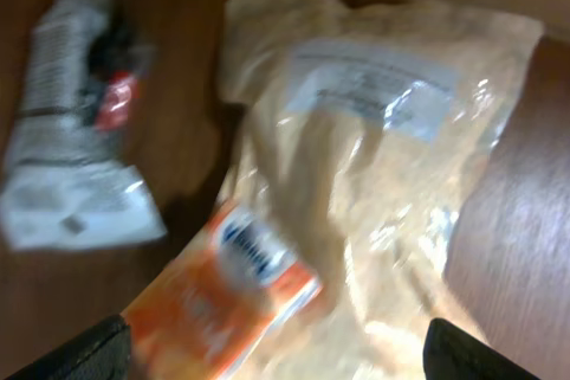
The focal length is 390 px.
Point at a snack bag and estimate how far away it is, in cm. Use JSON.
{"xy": [225, 294], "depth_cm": 15.0}
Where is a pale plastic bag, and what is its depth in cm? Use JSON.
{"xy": [375, 87], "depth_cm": 16.7}
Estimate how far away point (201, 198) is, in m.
0.196
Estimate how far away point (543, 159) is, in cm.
20.3
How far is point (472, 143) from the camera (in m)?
0.180
